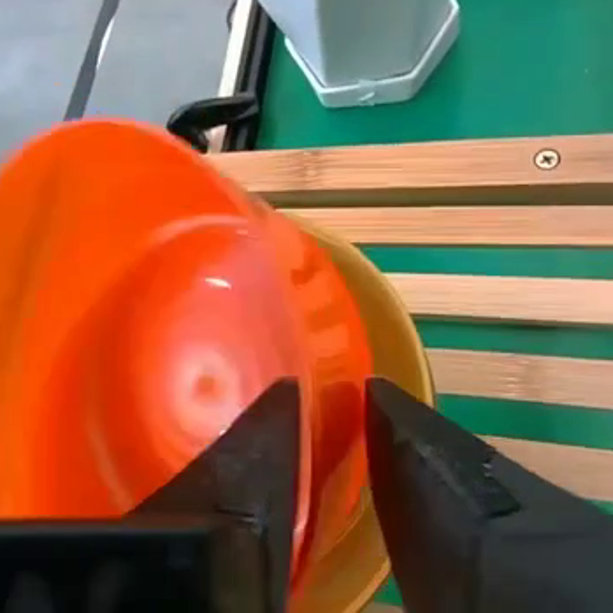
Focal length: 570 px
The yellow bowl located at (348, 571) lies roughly 1.4 in from the fingertips.
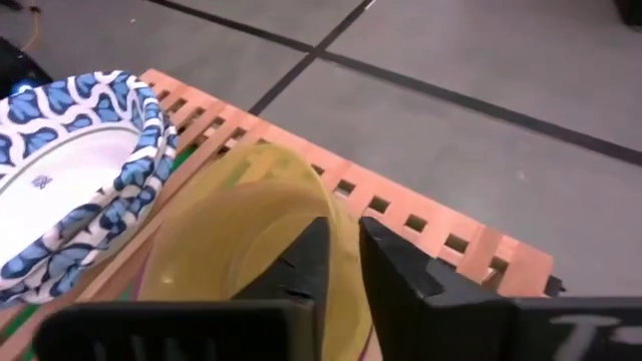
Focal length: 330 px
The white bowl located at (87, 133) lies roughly 10.8 in from the fingertips.
